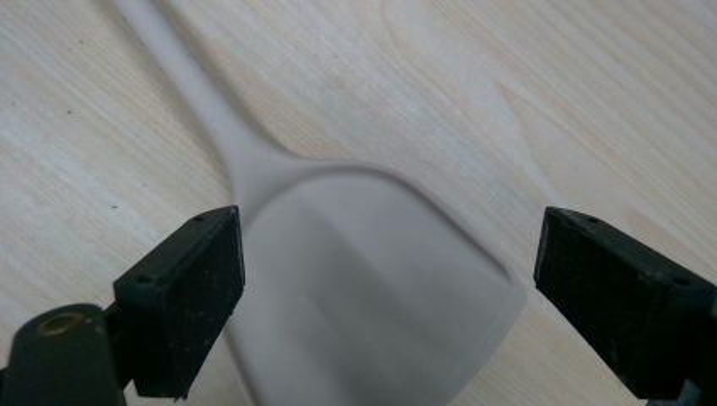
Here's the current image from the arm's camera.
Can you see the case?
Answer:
No
Point to a spatula.
Answer:
<372, 279>
How far is the spot at <185, 117> from where the picture was taken in centimeters?
Answer:
~14.5 cm
